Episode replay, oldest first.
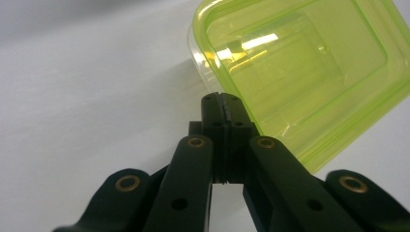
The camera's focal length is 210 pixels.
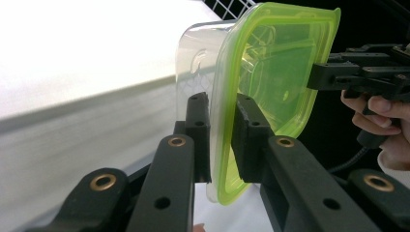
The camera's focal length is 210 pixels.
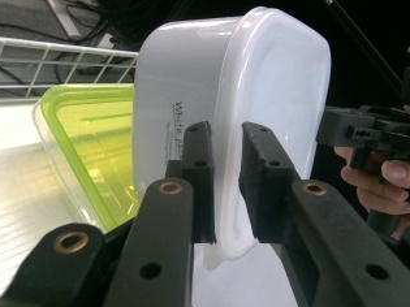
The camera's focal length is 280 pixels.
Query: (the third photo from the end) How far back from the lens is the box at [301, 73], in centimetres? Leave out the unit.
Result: 18.0
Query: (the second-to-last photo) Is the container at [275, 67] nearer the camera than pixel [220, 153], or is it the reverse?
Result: pixel [220, 153]
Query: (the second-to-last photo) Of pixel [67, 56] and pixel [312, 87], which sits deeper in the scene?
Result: pixel [67, 56]
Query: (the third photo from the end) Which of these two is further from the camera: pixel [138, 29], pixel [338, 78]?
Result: pixel [338, 78]
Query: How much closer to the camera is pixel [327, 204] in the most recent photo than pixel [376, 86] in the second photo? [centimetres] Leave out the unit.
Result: 11.4
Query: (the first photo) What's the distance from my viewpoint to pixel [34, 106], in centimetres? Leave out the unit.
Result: 12.4
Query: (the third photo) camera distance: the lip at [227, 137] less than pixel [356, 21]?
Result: yep
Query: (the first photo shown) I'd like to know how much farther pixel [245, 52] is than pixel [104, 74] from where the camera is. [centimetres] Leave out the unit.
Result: 3.2
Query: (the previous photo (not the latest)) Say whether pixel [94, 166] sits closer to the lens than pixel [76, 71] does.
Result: yep
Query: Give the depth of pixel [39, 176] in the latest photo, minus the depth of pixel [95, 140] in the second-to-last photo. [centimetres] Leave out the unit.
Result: -14.3
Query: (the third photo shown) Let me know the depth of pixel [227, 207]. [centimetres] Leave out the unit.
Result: 10.9
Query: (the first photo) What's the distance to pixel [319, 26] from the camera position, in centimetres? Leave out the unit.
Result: 19.3
